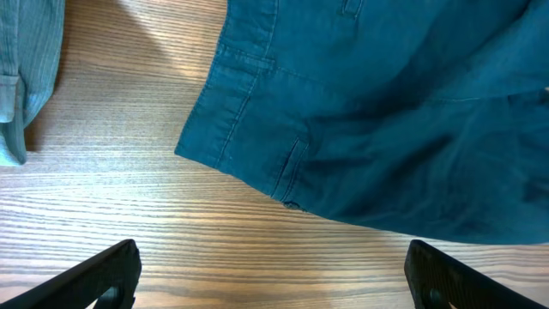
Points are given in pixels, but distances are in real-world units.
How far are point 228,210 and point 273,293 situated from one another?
0.140 metres

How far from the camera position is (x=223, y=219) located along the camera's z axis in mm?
301

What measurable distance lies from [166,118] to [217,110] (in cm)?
4.6

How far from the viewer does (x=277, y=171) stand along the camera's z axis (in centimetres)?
28.5

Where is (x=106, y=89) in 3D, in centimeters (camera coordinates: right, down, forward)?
(-14.2, -5.5, 23.3)

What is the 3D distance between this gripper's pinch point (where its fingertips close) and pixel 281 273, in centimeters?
27.5

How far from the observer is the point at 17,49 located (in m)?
0.184

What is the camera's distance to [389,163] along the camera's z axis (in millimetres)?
308

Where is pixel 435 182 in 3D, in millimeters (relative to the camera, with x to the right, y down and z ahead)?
(188, 32, 325)

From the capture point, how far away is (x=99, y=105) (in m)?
0.237

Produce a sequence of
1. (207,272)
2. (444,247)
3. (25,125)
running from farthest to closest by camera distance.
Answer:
1. (444,247)
2. (207,272)
3. (25,125)

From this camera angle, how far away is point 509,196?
1.120 feet

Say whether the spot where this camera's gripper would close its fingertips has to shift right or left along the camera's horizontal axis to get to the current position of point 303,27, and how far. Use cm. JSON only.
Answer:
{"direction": "right", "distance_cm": 2.5}

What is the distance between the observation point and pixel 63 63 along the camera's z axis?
0.221m

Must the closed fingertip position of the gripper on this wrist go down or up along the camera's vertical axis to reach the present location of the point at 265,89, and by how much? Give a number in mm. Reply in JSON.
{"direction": "up", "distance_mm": 94}

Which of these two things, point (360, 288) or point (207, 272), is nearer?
point (207, 272)

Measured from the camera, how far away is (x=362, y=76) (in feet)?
0.872

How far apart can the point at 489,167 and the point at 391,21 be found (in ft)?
0.718

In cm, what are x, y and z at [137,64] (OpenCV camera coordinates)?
(-11.5, -7.5, 23.0)

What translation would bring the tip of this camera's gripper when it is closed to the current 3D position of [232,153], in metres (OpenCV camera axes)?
(-0.040, -0.036, 0.178)

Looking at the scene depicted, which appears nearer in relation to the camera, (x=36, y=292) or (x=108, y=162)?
(x=36, y=292)

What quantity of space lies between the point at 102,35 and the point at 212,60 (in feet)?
0.283

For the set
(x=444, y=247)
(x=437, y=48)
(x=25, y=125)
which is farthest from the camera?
(x=444, y=247)

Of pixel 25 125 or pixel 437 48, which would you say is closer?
pixel 25 125

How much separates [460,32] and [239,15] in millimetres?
212

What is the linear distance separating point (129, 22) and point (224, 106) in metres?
0.099

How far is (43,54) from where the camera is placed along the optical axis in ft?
0.659
